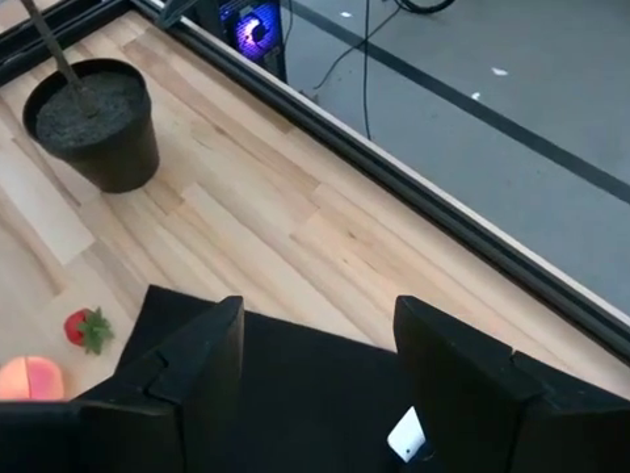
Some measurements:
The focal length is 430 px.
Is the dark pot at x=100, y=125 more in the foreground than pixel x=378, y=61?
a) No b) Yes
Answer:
b)
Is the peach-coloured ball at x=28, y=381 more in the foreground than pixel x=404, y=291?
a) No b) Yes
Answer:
b)
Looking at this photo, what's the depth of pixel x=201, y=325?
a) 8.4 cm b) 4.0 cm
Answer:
a)
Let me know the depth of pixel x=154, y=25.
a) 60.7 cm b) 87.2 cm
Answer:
a)
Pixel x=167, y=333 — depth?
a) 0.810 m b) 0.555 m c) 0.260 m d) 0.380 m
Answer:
d)
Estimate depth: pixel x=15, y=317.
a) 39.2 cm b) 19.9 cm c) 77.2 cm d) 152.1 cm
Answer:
a)
